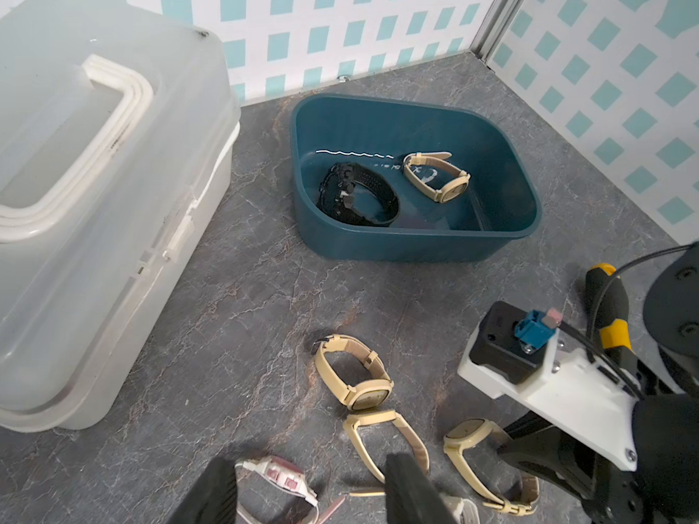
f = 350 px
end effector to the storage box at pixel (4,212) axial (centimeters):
10.3
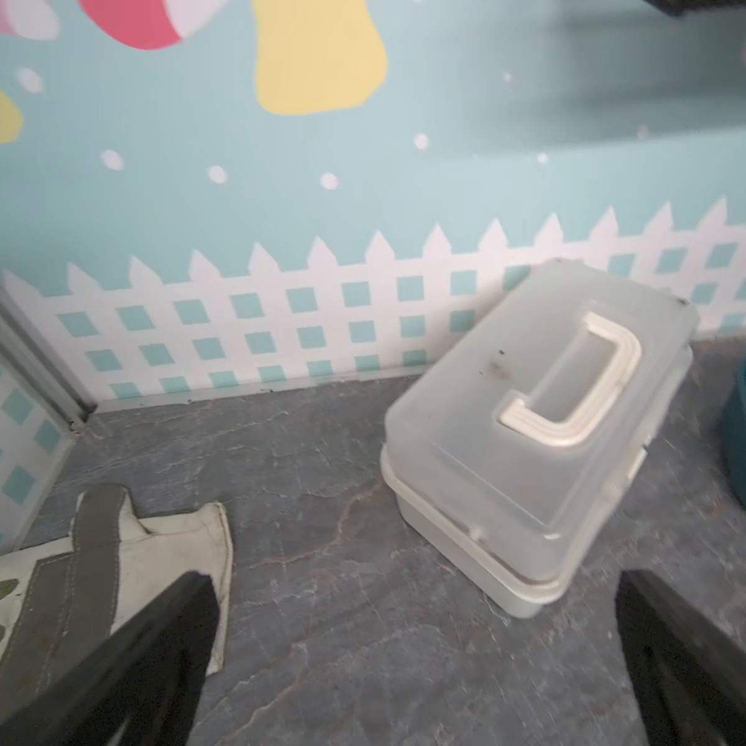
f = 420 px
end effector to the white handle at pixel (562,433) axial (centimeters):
16.4
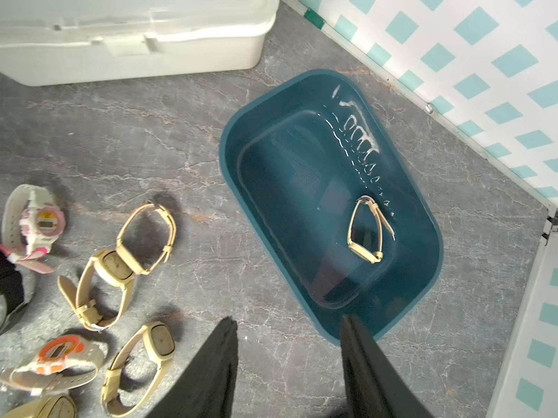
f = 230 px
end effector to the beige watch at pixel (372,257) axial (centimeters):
14.7
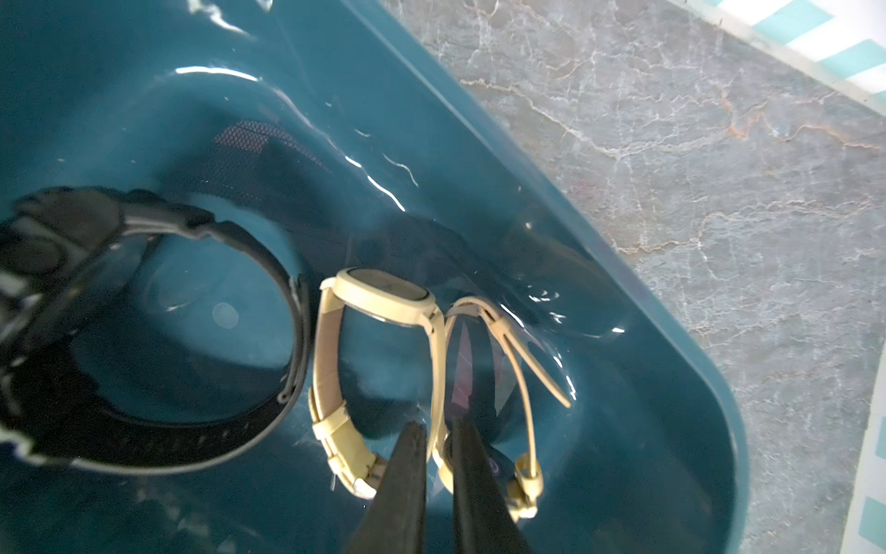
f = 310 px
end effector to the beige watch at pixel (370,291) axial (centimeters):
1.9
